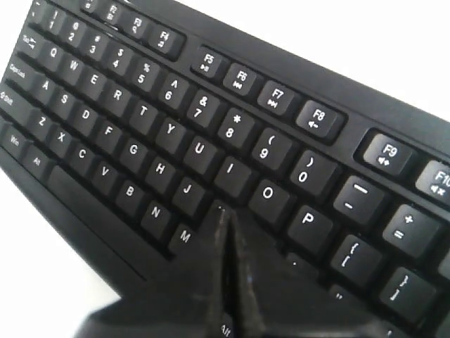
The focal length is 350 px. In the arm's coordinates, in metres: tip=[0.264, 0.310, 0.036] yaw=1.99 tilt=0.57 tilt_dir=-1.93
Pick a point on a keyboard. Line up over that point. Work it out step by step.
Keyboard: at (149, 116)
Spot straight below the gripper: (254, 238)
Offset right in the picture ≈ -0.056 m
Offset up in the picture ≈ 0.053 m
Picture right, in the arm's axes = (cos(yaw), sin(yaw)) = (cos(1.99), sin(1.99)) = (-0.407, 0.913)
Picture up, in the arm's axes = (-sin(yaw), cos(yaw)) = (-0.913, -0.407)
Move = offset right · picture right + offset up · picture up = -0.056 · (-0.407, 0.913) + 0.053 · (-0.913, -0.407) = (-0.026, -0.073) m
Goal = tip + move = (0.264, 0.310) + (-0.026, -0.073) = (0.238, 0.237) m
Length of the move = √((-0.026)² + (-0.073)²) = 0.077 m
Lined up to begin with (within 0.02 m)? 0.077 ≥ 0.02, so no
